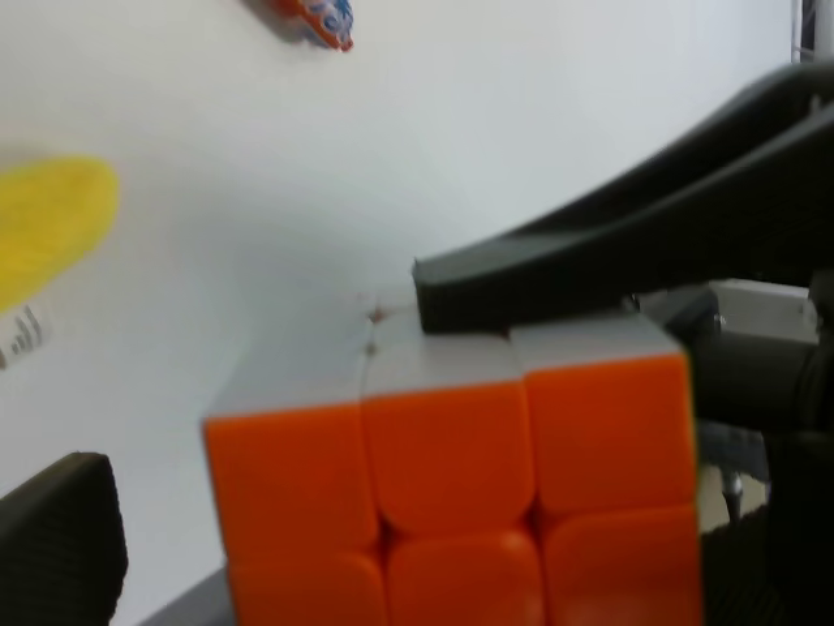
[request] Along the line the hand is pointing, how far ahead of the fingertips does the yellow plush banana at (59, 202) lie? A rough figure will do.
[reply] Something like 16 centimeters.
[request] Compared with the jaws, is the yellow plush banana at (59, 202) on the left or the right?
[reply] Left, as far as I can tell.
